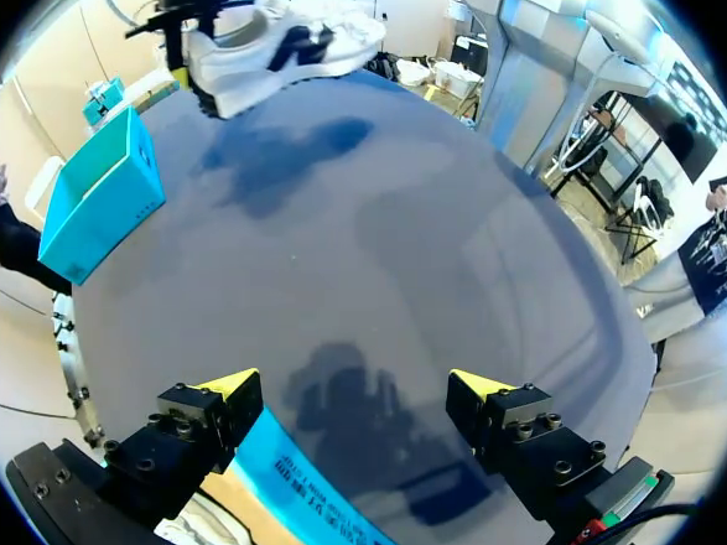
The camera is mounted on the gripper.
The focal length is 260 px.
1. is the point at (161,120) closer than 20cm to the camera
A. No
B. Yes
A
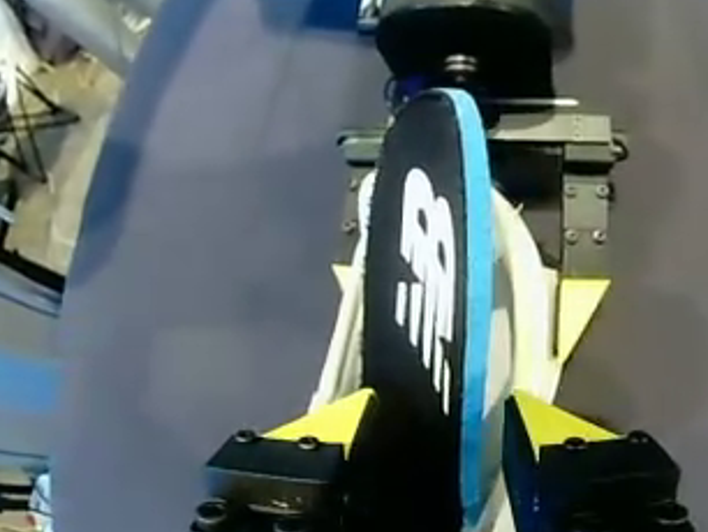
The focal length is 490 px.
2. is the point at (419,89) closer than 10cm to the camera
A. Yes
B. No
B
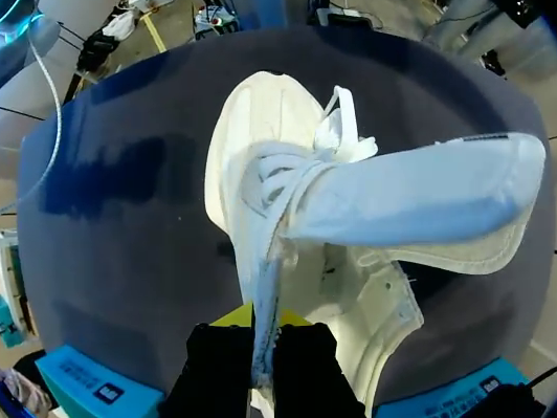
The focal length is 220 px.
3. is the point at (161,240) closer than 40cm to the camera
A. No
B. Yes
B
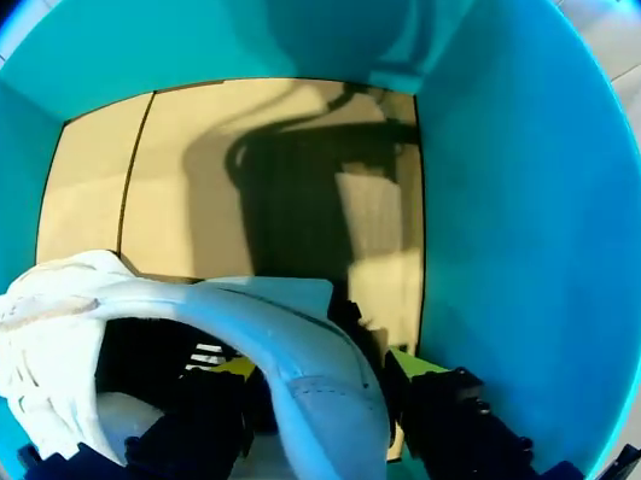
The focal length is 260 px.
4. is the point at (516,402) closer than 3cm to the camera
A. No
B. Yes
A
